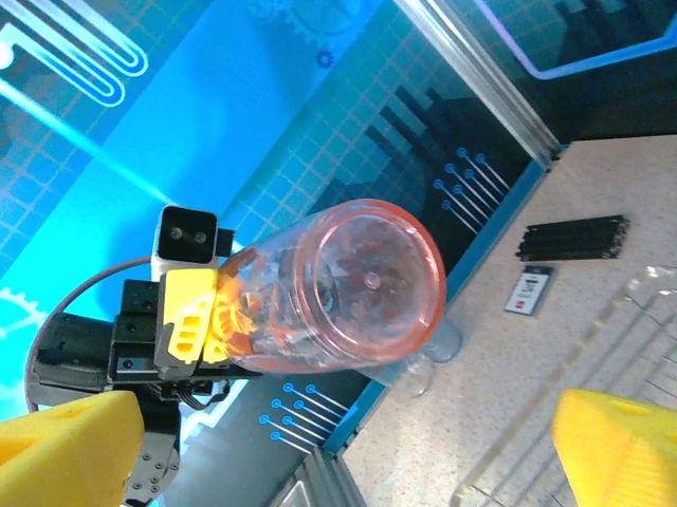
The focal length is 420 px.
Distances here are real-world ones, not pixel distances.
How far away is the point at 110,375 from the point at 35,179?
451mm

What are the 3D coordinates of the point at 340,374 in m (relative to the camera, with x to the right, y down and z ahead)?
(0.000, 0.221, 0.782)

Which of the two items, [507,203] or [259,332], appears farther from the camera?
[507,203]

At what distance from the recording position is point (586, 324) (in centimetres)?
51.8

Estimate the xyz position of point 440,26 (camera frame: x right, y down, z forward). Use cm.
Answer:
(16.7, -38.5, 68.4)

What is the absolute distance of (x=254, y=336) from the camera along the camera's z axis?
190 mm

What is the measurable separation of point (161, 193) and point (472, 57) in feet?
1.850

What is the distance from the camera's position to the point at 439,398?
0.632 m

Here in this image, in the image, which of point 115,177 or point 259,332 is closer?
point 259,332

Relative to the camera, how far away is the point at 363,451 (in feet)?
2.269

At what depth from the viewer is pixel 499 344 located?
0.605 meters

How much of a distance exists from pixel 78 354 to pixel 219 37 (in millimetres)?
497

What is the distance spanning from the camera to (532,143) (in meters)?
0.792

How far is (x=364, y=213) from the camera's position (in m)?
0.144

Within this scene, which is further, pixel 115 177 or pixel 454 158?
pixel 454 158

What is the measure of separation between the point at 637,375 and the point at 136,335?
487 millimetres

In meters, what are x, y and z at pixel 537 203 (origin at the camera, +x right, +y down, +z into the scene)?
(0.345, -0.095, 0.719)

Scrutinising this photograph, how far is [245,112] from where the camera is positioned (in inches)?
25.04

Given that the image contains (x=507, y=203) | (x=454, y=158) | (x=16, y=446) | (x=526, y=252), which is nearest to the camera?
(x=16, y=446)

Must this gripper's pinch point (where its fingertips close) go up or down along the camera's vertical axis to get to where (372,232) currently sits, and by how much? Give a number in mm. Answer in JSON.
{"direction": "up", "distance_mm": 43}

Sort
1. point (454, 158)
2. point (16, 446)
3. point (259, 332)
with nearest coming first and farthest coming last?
point (16, 446), point (259, 332), point (454, 158)

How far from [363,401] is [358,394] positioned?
0.69 inches

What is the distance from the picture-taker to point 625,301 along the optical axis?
19.27 inches

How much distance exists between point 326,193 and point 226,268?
0.490m

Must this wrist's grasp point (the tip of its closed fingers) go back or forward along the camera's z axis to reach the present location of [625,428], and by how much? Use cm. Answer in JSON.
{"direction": "back", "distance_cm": 2.2}

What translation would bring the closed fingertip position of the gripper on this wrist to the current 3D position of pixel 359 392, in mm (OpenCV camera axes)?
(36, 228, 712)

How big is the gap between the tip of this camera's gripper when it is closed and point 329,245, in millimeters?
62
